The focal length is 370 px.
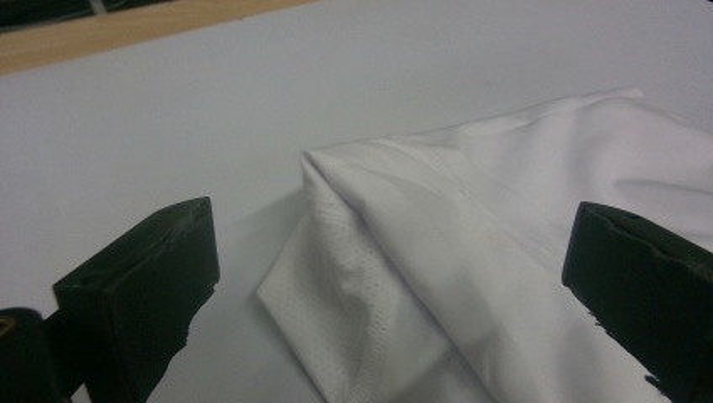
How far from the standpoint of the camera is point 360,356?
0.397 ft

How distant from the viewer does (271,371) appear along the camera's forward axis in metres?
0.119

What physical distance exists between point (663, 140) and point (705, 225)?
0.059 m

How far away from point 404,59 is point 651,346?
215 millimetres

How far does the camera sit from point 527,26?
28.5cm

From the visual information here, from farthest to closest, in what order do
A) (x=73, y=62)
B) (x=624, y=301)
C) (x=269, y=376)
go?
(x=73, y=62) > (x=269, y=376) > (x=624, y=301)

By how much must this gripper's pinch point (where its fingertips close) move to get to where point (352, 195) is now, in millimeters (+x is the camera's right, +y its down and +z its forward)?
(-11, -10, 19)

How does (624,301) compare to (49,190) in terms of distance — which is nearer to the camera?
(624,301)

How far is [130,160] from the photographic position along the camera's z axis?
6.76 inches

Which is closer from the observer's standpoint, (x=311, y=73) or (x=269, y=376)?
(x=269, y=376)

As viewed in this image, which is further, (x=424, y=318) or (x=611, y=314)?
(x=424, y=318)

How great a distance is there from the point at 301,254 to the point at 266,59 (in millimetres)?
146

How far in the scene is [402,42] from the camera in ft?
0.845

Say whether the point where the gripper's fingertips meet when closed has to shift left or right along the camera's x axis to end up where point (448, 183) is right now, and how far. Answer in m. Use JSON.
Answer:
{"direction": "right", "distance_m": 0.030}

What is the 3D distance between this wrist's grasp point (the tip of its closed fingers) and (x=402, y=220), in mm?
21

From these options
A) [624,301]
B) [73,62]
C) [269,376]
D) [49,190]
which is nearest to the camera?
[624,301]

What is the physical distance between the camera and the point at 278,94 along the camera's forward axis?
21.0 centimetres

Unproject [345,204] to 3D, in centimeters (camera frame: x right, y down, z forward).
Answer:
(-0.4, 0.1, 13.4)

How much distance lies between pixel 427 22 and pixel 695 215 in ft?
0.686

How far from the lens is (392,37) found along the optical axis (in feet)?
0.856

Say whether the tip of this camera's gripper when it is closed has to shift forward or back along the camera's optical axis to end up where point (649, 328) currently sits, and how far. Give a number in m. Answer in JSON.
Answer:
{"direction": "back", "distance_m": 0.046}

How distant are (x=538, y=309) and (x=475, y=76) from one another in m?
0.161

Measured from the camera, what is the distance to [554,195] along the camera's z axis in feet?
0.551

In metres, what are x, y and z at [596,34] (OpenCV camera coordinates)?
(0.188, -0.132, 0.284)

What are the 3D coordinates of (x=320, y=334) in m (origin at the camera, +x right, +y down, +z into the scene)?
(-0.013, 0.046, 0.126)

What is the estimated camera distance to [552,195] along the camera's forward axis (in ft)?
0.551

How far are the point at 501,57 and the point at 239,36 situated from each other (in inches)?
7.15
